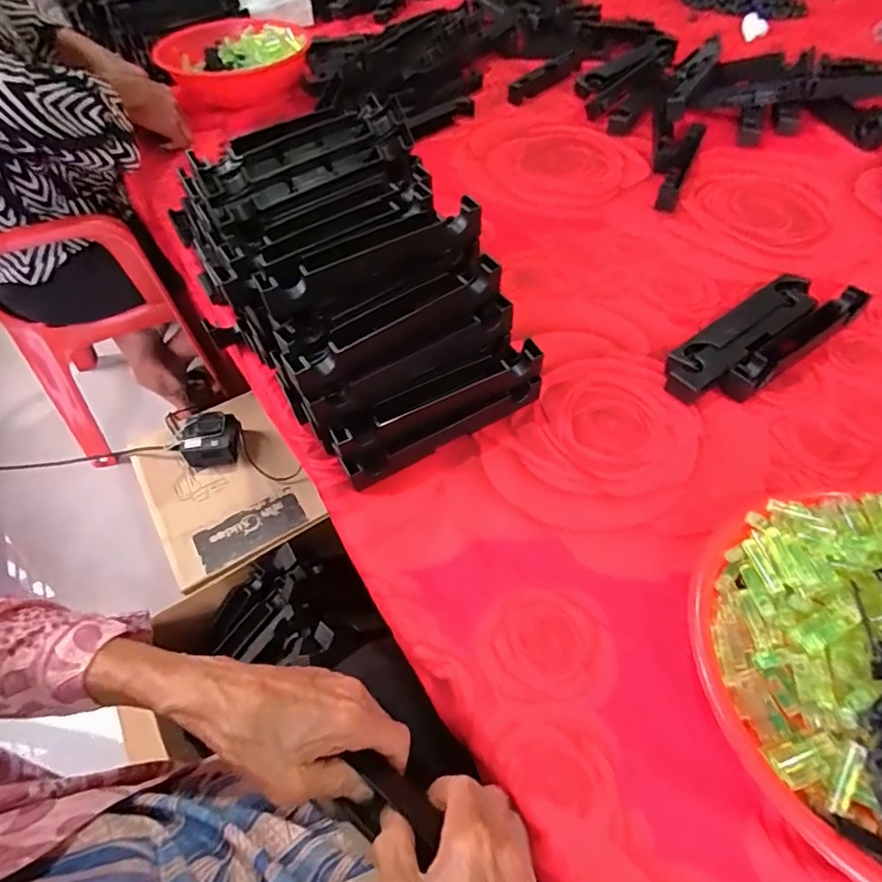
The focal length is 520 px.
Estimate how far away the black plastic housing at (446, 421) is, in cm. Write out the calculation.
Endpoints: (339, 462), (542, 359)
Physical span ≈ 20.1 cm
Span in pixels = √((542 - 339)² + (462 - 359)²) = 228 px
Depth = focal length × physical span / span in pixels = 520 × 20.1 / 228 = 45.8 cm
